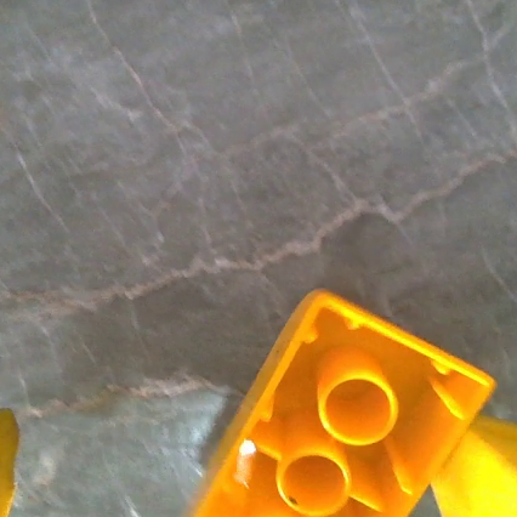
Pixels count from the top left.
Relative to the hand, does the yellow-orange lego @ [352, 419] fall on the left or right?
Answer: right
